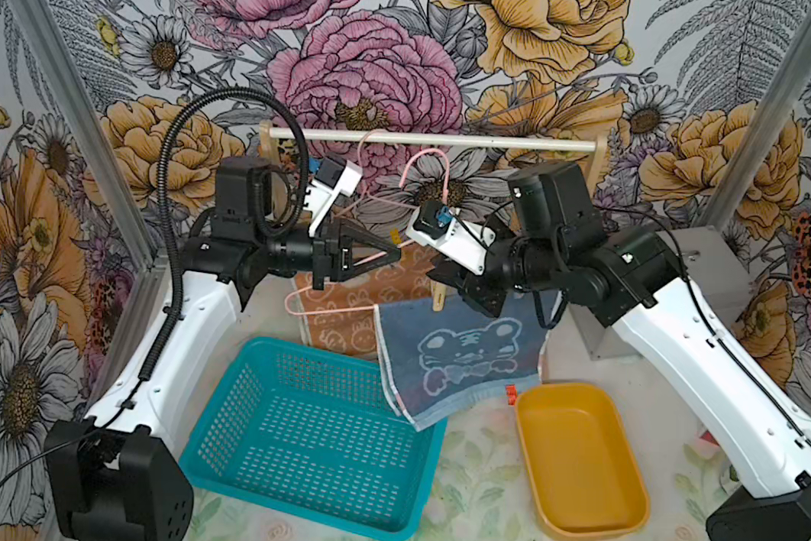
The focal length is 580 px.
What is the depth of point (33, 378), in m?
0.894
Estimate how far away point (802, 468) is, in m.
0.436
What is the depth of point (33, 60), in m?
0.898
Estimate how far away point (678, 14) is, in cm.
90.3
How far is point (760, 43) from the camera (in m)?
0.940
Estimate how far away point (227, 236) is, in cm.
64.1
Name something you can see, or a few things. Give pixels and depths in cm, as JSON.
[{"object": "yellow plastic tray", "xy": [582, 464], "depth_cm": 91.5}]
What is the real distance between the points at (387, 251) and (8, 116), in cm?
61.0
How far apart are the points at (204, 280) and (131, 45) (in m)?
0.583
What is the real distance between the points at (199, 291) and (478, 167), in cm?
70.2
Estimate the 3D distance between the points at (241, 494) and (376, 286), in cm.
38.2
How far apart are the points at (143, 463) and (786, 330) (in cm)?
103.3
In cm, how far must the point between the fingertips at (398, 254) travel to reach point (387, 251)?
1.5
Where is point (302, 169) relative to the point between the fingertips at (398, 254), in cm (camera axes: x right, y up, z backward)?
-10.6, 8.9, 6.1
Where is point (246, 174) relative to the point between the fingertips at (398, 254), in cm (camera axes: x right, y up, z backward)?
-16.1, 7.8, 8.5
